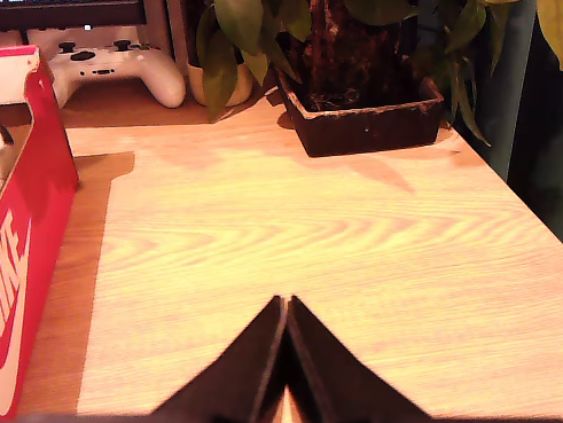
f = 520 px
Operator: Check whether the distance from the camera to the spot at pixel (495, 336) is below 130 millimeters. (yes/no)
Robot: No
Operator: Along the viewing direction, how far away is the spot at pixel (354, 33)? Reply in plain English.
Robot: As far as I can tell, the spot at pixel (354, 33) is 464 millimeters from the camera.
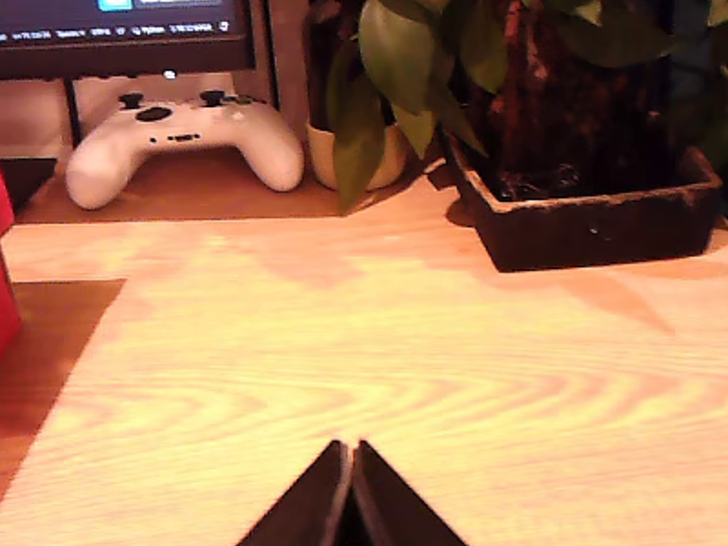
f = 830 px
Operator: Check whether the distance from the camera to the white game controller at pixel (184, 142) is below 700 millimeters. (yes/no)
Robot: Yes
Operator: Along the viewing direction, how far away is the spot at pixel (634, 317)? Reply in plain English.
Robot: As far as I can tell, the spot at pixel (634, 317) is 410 millimeters from the camera.
